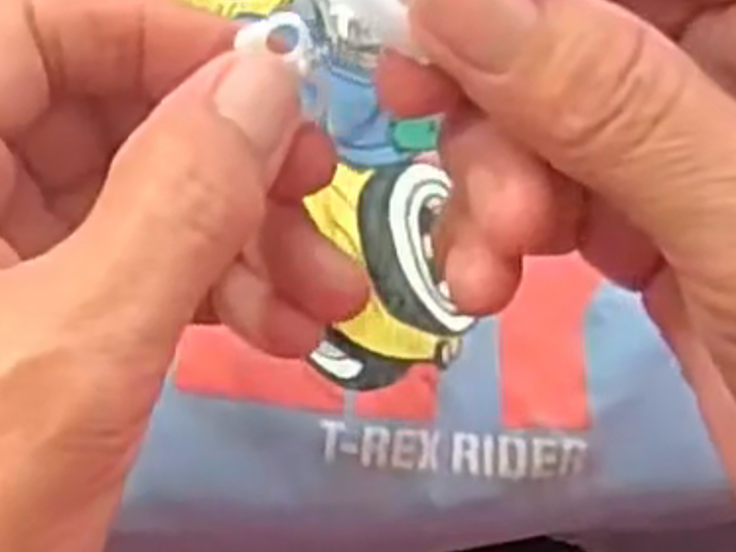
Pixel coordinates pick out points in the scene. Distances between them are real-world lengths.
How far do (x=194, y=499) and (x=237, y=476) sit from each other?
0.034 ft

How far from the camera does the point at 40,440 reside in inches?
6.24

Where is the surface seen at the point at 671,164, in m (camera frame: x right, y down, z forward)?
(0.041, -0.016, 0.188)

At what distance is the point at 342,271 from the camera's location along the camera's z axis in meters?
0.211

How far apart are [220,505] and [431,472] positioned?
4.5 cm

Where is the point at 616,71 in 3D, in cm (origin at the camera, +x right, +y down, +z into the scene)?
(3.4, -2.9, 19.0)

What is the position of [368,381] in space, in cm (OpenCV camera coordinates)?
(-0.1, 2.3, 27.5)

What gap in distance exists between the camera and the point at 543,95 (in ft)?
0.634

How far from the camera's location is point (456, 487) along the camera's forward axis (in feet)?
0.898

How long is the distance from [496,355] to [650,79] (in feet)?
0.345

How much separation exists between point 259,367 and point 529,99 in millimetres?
99

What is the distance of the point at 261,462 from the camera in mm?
265

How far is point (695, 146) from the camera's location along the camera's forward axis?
18.7 centimetres

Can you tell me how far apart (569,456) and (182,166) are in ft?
0.433

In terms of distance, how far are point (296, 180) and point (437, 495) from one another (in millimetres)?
92

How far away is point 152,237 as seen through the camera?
17.3cm

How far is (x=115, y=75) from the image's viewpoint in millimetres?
198

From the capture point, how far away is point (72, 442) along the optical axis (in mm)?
161
